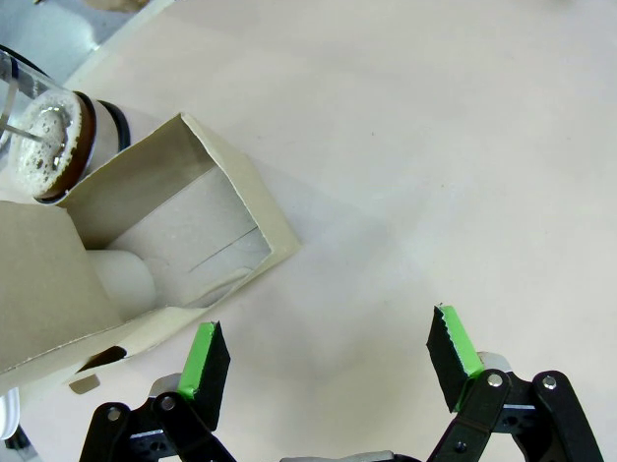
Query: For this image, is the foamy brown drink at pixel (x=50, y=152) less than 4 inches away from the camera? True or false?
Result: false
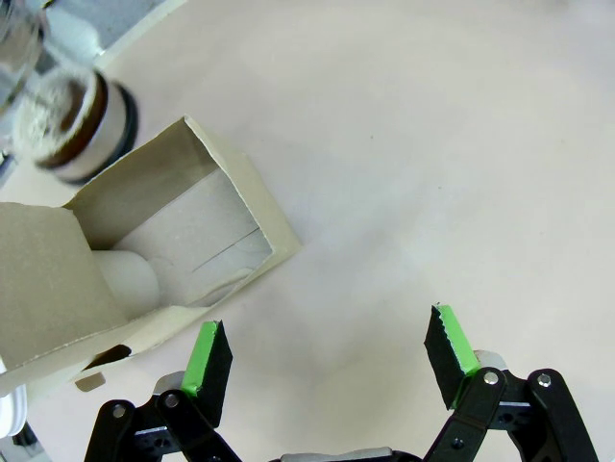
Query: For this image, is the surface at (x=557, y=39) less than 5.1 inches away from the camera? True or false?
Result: false
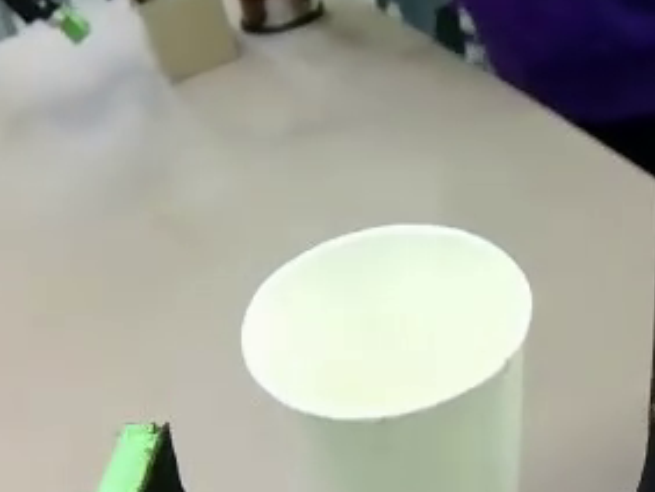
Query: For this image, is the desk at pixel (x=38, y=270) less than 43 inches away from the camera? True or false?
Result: true
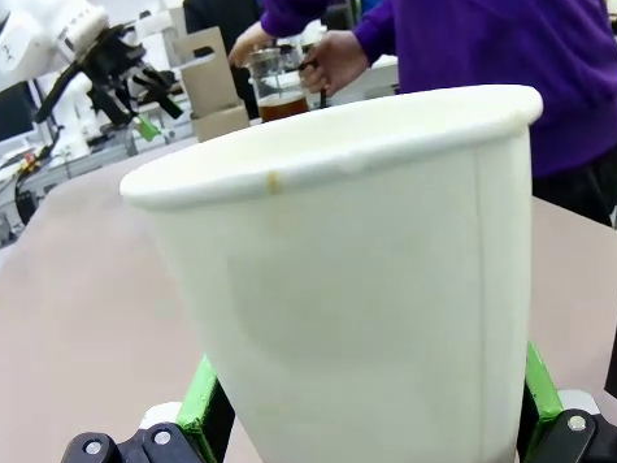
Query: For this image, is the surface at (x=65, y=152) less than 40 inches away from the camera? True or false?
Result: false
